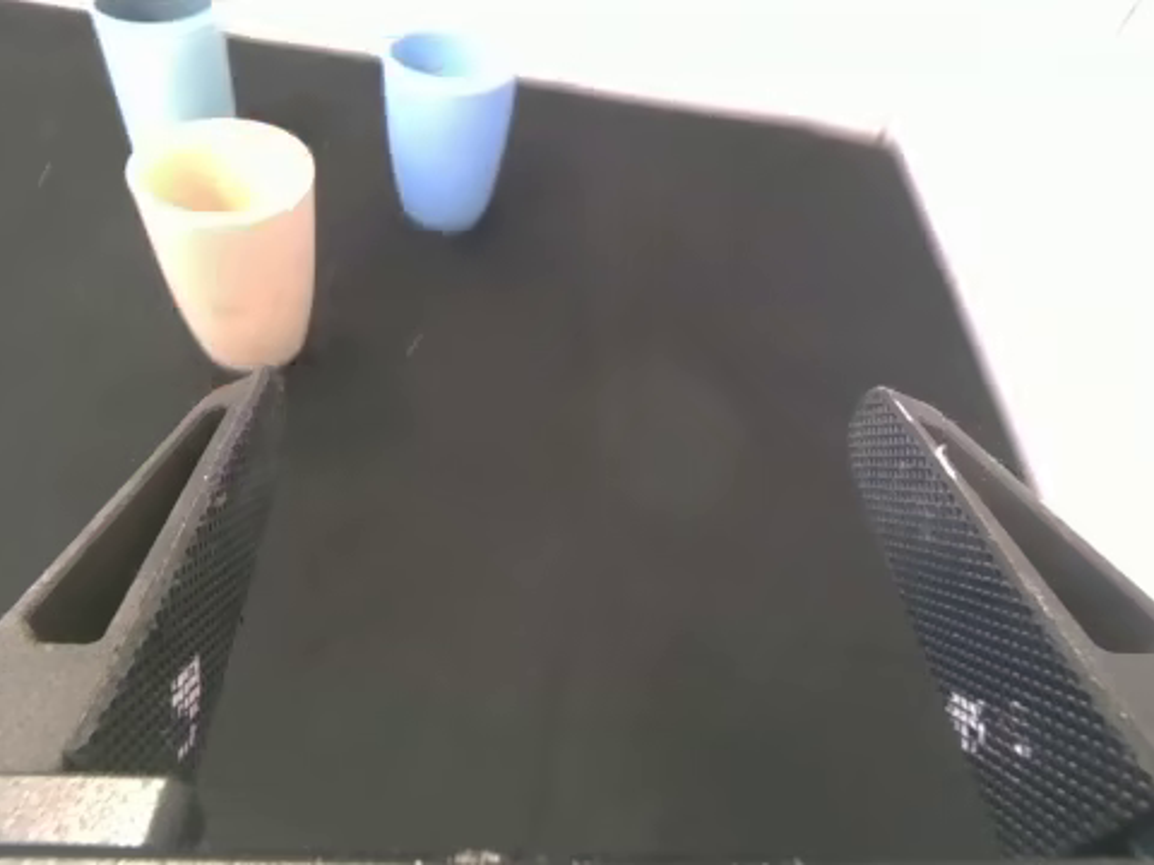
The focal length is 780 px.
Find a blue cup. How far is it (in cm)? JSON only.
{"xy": [448, 126], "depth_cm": 43.1}
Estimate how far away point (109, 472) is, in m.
0.359
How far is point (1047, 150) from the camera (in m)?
0.475
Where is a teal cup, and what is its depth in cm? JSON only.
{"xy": [164, 56], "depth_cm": 43.3}
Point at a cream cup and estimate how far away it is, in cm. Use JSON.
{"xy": [232, 236], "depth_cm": 33.0}
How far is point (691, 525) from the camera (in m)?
0.376
